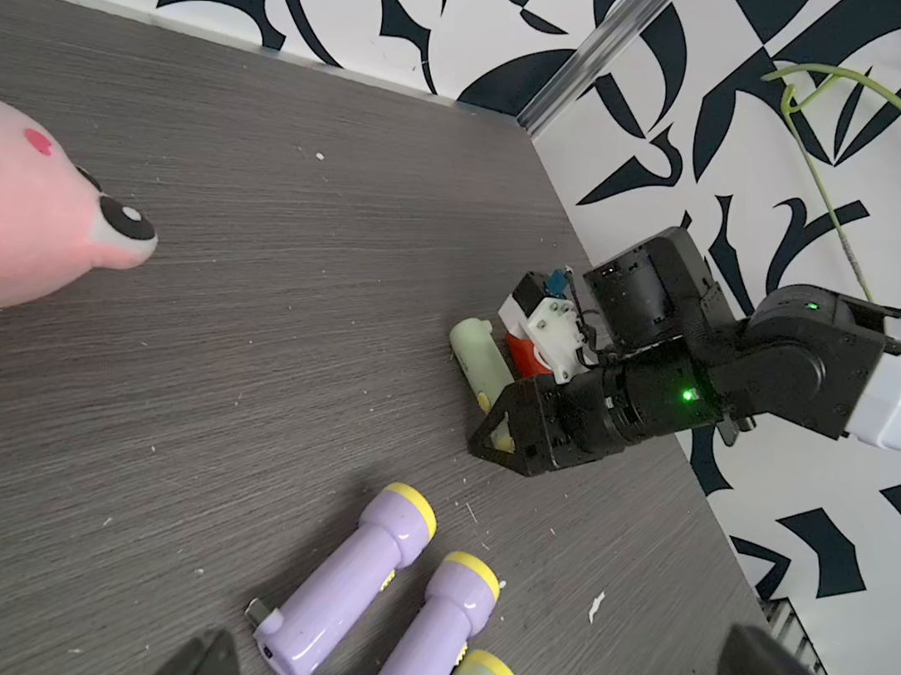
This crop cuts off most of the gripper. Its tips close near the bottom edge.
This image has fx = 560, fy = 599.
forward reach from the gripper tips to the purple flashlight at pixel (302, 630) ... 143 mm
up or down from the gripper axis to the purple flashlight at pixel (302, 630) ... down
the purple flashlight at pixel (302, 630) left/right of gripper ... left
